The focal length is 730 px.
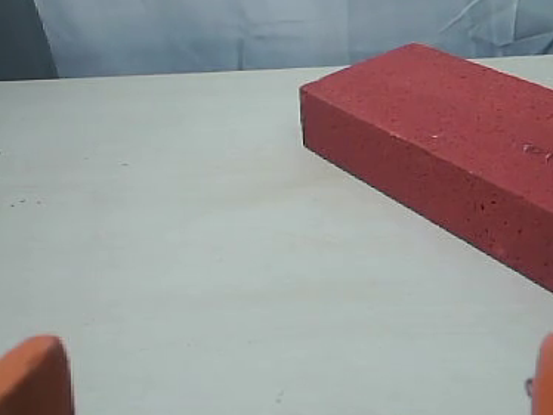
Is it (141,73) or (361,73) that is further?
(141,73)

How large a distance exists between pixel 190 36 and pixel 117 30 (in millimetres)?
81

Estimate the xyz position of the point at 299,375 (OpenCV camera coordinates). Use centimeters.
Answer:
(1.2, 8.6, 37.4)

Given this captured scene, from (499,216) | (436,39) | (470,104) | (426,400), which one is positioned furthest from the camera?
(436,39)

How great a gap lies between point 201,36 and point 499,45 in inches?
12.52

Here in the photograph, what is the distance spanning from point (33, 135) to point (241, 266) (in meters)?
0.290

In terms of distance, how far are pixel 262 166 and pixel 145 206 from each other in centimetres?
9.5

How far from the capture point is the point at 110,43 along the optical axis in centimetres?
81.3

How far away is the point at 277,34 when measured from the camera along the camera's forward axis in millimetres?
780

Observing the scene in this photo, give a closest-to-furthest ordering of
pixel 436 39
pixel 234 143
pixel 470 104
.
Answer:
pixel 470 104, pixel 234 143, pixel 436 39

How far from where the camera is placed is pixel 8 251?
1.626 feet

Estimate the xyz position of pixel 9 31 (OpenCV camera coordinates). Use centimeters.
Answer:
(-33.5, -22.1, 92.6)

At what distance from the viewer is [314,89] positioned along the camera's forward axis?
1.770 feet

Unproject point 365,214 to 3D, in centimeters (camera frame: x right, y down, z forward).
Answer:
(6.1, 0.5, 49.0)

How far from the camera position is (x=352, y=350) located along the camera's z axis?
0.386 m

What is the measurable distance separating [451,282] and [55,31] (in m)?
0.573

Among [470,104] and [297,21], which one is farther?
[297,21]

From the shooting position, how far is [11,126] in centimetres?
66.9

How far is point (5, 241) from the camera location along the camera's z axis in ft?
1.668

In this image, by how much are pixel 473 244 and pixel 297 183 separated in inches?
5.67

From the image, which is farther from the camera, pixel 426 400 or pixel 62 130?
pixel 62 130

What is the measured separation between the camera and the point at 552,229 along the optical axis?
0.386 m

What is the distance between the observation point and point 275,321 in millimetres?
412
